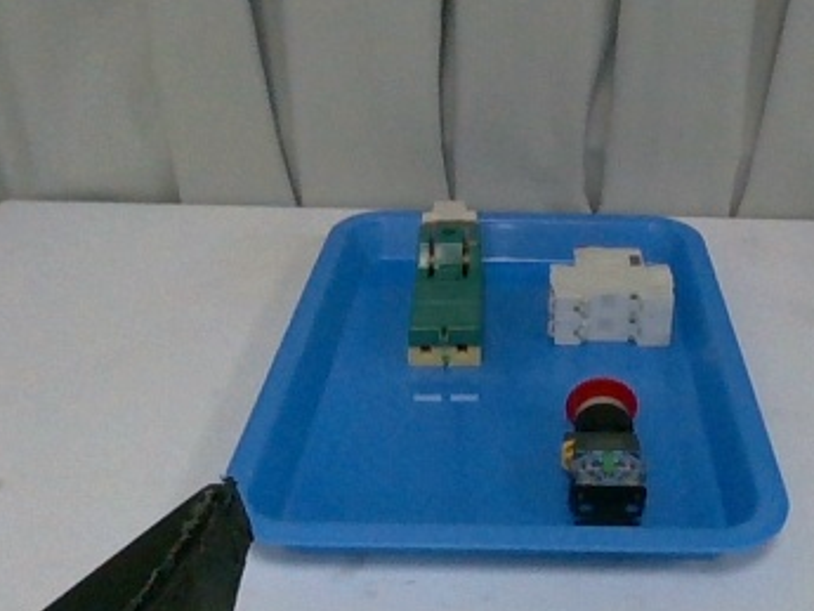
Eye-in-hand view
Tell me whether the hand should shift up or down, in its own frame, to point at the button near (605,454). Down
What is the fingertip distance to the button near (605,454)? Around 36.5 cm
